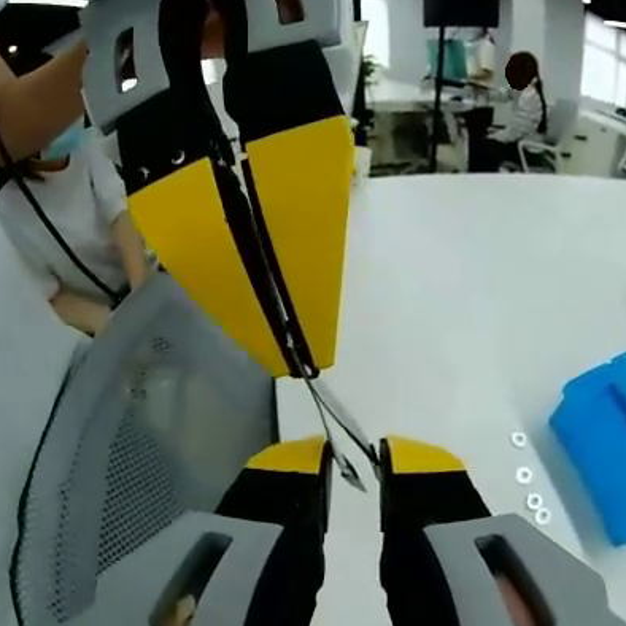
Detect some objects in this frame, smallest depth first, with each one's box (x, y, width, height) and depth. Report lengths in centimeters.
1. white office chair: [518, 99, 60, 74], 182.1 cm
2. white office chair: [435, 110, 34, 63], 222.9 cm

